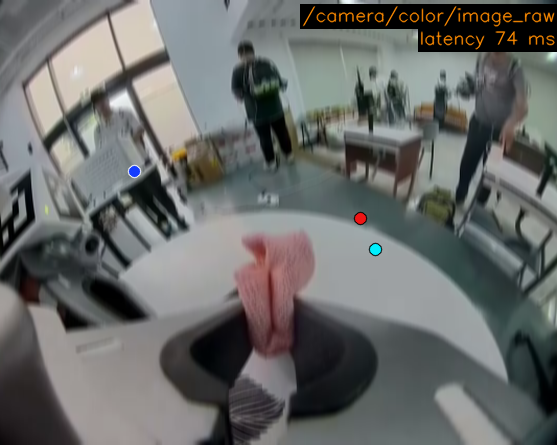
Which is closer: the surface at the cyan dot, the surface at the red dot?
surface at the cyan dot

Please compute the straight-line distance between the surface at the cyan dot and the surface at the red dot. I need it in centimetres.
109.7

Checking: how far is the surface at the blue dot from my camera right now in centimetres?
72.8

